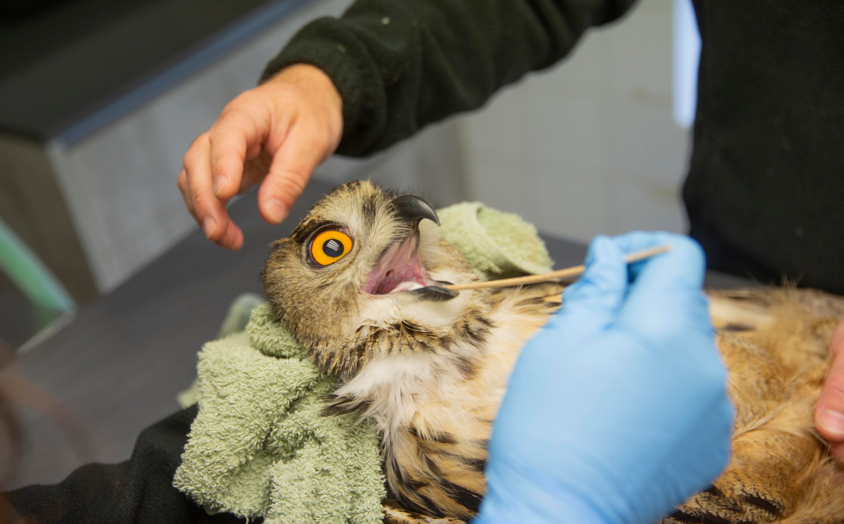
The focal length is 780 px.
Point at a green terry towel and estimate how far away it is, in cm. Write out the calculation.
Pixel: (288, 391)
Edge pixels: (200, 503), (517, 216)
Size in pixels = sqrt((517 - 200)^2 + (503 - 216)^2) = 428 px
True size: about 28.0 cm
Distance from the camera = focal length * true size / size in pixels = 780 * 28.0 / 428 = 51.0 cm
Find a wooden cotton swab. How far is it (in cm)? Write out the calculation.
Pixel: (550, 275)
Edge pixels: (444, 287), (670, 250)
Size in pixels = sqrt((670 - 444)^2 + (287 - 250)^2) = 229 px
True size: about 14.7 cm
Distance from the camera = focal length * true size / size in pixels = 780 * 14.7 / 229 = 50.1 cm
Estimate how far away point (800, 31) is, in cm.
69.0
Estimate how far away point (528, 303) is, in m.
0.591
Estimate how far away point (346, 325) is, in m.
0.527
